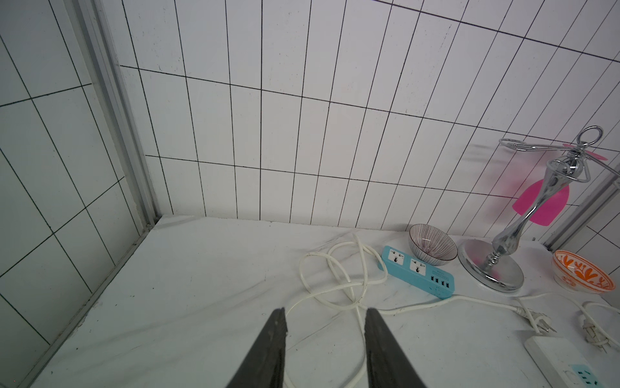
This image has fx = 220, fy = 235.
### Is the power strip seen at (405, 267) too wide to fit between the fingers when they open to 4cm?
yep

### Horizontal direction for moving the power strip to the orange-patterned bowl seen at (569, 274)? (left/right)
right

